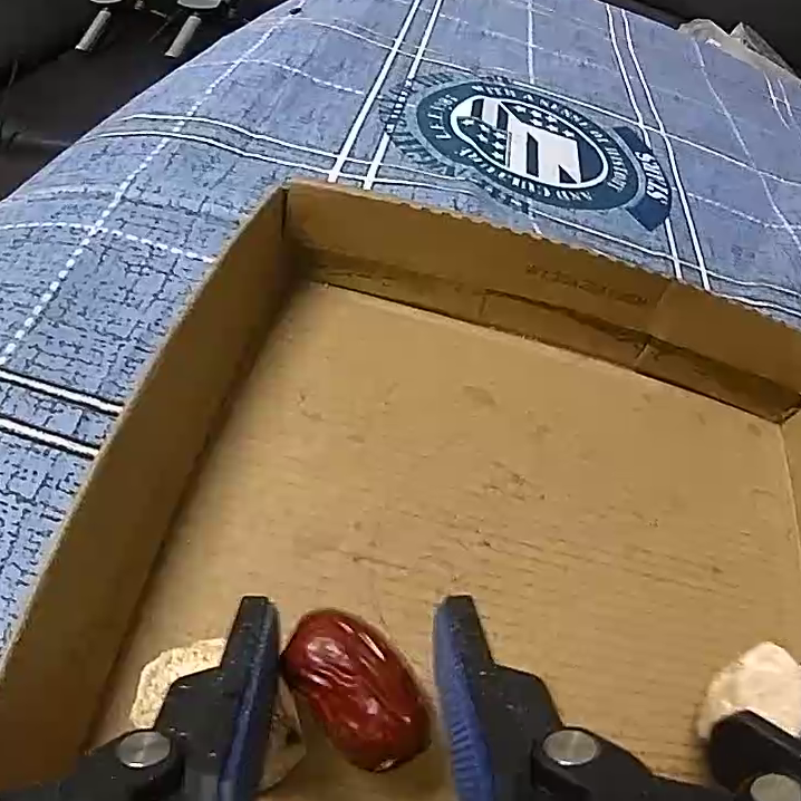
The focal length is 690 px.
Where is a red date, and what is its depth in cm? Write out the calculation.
Location: (339, 660)
Opposite edges: (316, 719), (400, 655)
Size in the image = sqrt((400 - 316)^2 + (719 - 655)^2) = 106 px
Physical size ≈ 2.0 cm
Distance from the camera = focal length * physical size / size in the image = 690 * 2.0 / 106 = 13.0 cm
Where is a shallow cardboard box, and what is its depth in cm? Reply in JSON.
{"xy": [395, 408], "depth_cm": 20.0}
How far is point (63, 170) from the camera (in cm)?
24.6
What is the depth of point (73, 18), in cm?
102.7
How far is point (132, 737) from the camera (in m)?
0.081
